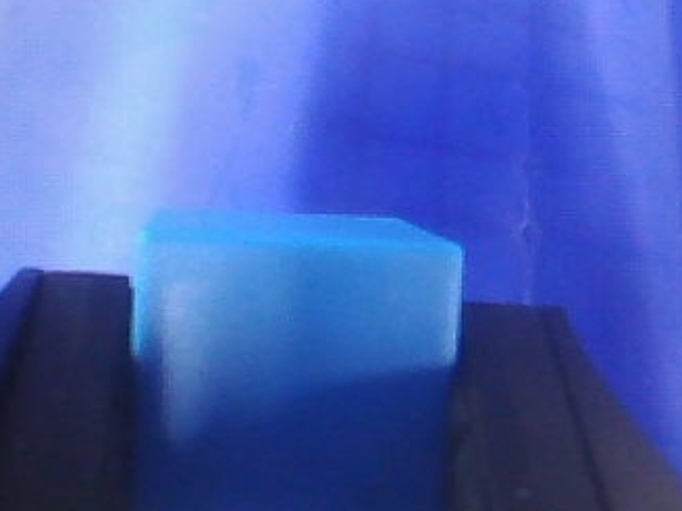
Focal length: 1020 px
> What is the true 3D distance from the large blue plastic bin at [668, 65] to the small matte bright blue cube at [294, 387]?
33.4 centimeters
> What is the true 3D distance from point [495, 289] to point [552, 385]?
25.1 centimeters
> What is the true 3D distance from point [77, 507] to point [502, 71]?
32.3 centimeters
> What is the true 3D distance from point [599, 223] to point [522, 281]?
3.8 centimeters
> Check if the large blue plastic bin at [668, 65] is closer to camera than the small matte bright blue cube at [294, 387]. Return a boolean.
false
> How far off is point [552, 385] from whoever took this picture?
9.6 centimeters
